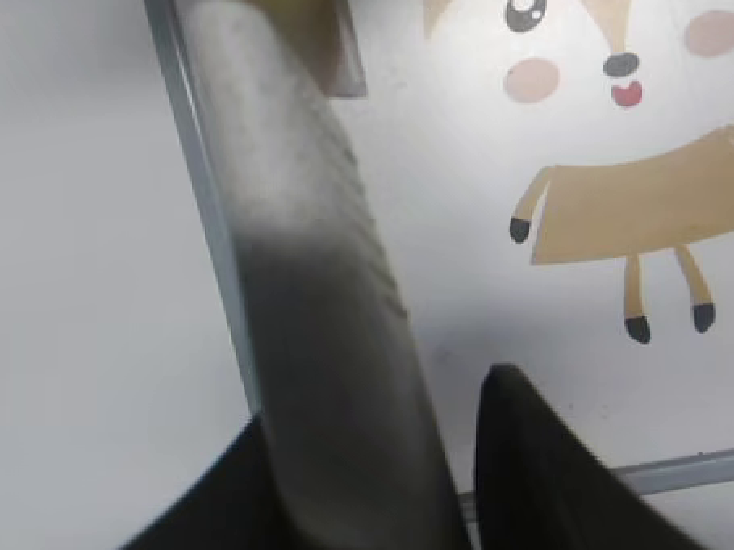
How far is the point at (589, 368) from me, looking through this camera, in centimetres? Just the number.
20.1
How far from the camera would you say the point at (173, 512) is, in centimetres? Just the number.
8.2
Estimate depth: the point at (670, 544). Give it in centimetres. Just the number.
7.3
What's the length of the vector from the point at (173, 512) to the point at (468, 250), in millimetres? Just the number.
133
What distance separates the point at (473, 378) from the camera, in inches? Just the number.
8.2
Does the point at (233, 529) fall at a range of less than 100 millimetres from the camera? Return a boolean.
True
